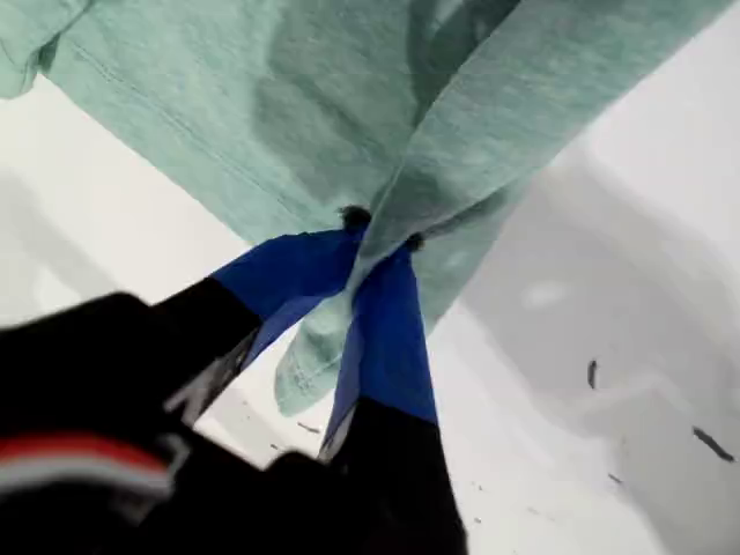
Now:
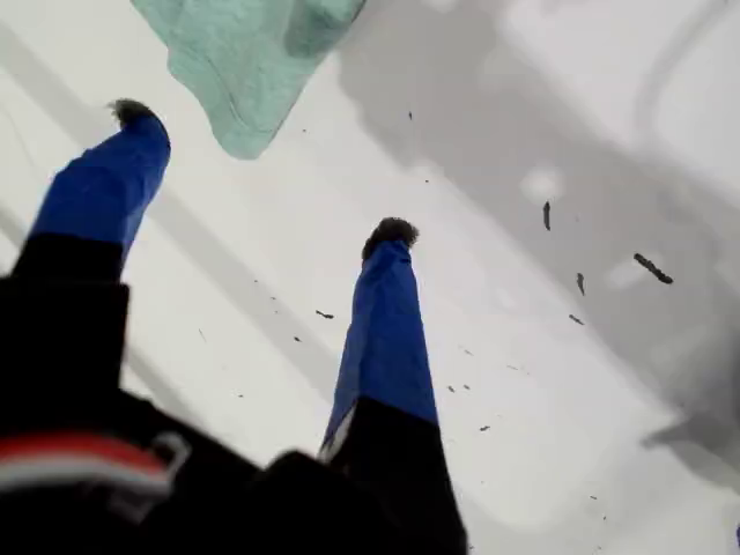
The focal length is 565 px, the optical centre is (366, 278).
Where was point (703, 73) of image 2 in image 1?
out of view
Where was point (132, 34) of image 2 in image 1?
[55, 138]
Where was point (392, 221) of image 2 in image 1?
hidden
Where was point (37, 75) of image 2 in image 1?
out of view
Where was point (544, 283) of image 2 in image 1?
[578, 441]
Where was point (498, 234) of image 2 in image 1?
[526, 390]
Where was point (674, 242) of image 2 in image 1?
[739, 424]
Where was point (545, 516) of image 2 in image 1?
out of view
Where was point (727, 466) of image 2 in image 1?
out of view
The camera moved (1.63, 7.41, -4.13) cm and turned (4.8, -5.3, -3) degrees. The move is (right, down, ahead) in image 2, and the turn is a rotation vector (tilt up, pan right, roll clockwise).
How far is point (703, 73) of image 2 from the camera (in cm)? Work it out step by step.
Same point in image 1: out of view, so can't triangulate
Depth by eye ≈ 16.5 cm
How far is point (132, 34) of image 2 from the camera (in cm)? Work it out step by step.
Same point in image 1: (55, 138)
Lens distortion: small
Without the rotation = (55, 138) rotated by (-4.8, 5.3, 3) degrees = (131, 179)
Disparity in y = 179 − 34 = 145 px
Pixels from centre = 179 − 278 = -99 px
Depth = (focal length × move down − pixels from centre × move ahead) / disparity = (565 × 7.41 − (-99) × (-4.13)) / 145 = (4186.65 − 408.87) / 145 = 3777.78 / 145 = 26.1 cm
